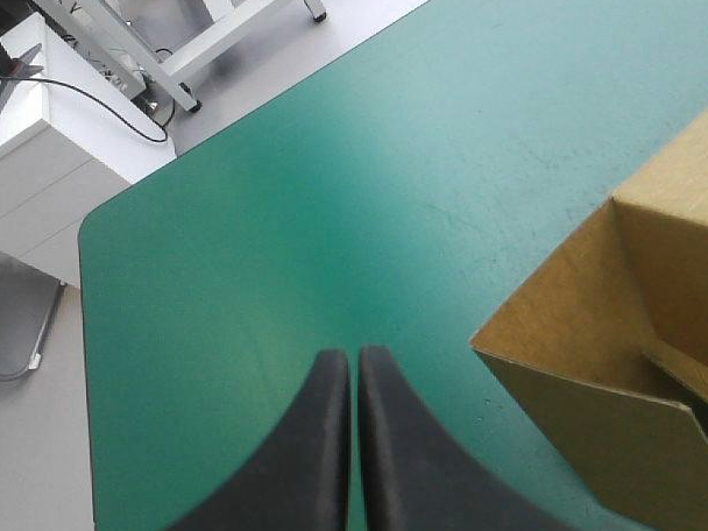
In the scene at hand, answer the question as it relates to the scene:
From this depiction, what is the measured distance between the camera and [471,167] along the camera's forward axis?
49.5 cm

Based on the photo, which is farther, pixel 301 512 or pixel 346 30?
pixel 346 30

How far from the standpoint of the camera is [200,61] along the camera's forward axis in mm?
2098

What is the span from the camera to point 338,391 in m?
0.098

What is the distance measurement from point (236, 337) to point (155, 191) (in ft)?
0.800

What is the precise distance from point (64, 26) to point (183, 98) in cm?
57.4

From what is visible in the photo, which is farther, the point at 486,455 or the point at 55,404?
the point at 55,404

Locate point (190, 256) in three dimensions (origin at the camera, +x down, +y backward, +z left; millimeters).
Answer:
(-9, -593, 169)

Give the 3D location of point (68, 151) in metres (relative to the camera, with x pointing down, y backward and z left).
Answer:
(-0.312, -1.571, 0.784)

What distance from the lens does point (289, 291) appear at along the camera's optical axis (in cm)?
52.0

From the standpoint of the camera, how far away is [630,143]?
17.50 inches

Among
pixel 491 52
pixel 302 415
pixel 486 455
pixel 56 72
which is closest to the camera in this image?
pixel 302 415

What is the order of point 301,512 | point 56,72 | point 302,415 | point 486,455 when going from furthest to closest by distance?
point 56,72, point 486,455, point 302,415, point 301,512

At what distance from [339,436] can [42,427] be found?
210.4 centimetres

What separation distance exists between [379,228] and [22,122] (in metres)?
1.410

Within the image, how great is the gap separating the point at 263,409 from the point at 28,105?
1.460 m

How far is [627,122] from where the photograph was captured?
1.485ft

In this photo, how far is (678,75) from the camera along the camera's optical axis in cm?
45.3

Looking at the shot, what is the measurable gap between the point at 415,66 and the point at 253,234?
23.6 cm

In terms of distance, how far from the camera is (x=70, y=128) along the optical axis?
1.582 meters

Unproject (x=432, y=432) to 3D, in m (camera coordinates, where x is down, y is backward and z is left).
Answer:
(0.024, -0.085, -0.011)

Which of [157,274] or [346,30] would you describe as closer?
[157,274]

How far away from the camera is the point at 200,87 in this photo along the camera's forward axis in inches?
87.65
